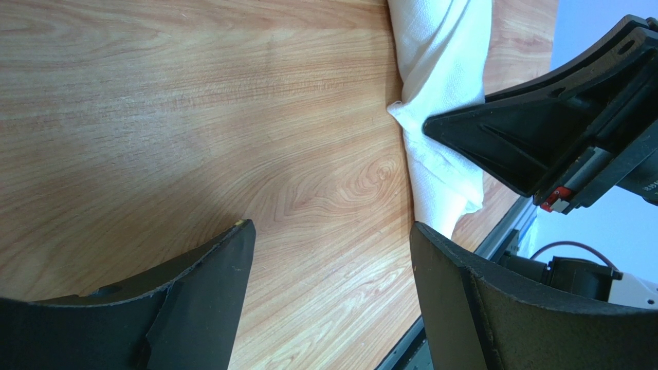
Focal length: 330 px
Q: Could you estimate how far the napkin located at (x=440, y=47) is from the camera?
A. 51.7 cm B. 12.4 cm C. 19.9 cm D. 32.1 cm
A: C. 19.9 cm
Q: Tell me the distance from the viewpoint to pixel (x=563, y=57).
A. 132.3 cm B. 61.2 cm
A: B. 61.2 cm
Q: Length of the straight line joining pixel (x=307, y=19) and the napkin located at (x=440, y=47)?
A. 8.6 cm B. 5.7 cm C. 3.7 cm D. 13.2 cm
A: A. 8.6 cm
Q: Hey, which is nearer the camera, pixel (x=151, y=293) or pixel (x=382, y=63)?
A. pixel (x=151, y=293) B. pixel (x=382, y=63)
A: A. pixel (x=151, y=293)
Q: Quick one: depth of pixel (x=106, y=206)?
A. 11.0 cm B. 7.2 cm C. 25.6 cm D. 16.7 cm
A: A. 11.0 cm
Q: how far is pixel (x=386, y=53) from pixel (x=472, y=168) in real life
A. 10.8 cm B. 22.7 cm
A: A. 10.8 cm
